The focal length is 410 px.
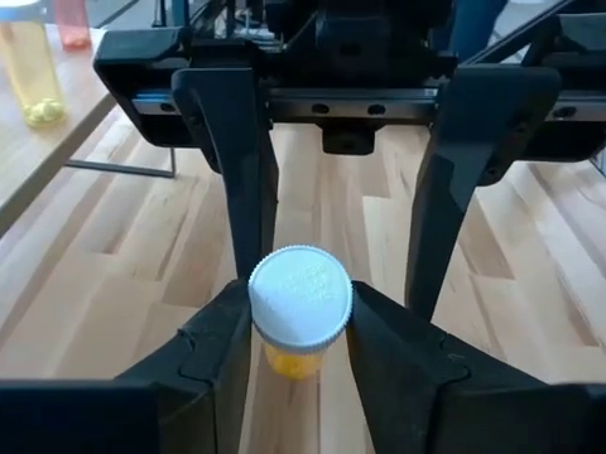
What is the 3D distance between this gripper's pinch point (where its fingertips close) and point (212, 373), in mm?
53

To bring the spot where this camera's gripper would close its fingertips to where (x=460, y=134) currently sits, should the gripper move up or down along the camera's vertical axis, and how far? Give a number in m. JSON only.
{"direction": "up", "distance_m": 0.052}

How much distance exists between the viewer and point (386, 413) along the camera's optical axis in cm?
8.0

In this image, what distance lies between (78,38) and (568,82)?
1.056ft

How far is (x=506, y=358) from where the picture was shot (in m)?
0.317

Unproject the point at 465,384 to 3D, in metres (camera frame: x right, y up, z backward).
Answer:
(0.023, -0.023, -0.060)

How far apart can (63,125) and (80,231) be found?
16.7 centimetres

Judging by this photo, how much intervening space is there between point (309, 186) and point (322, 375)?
223mm

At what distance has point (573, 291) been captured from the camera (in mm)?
380

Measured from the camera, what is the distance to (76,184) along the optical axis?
15.92 inches

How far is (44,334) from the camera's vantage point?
0.906 feet

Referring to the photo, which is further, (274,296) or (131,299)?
(131,299)

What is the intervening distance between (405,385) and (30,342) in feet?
0.959

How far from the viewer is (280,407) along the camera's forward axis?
26.4 centimetres

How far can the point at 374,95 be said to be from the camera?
155 millimetres

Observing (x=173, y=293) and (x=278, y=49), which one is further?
(x=173, y=293)

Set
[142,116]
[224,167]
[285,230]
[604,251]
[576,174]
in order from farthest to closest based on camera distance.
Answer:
[576,174] → [604,251] → [285,230] → [142,116] → [224,167]

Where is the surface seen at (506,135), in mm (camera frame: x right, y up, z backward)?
(71, 32, -150)

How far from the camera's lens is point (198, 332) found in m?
0.073

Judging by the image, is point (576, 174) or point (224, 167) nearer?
point (224, 167)

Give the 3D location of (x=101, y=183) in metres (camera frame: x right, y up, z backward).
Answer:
(-0.211, 0.046, -0.411)

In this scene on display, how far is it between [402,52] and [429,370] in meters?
0.119

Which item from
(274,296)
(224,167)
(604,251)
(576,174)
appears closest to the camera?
(274,296)

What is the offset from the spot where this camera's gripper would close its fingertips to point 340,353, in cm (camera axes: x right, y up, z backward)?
(2.6, -7.3, -19.1)

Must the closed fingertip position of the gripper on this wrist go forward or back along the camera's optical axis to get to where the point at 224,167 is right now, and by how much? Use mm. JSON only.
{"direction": "forward", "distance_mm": 40}

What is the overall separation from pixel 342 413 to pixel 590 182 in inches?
17.92

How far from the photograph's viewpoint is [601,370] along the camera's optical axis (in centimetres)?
32.2
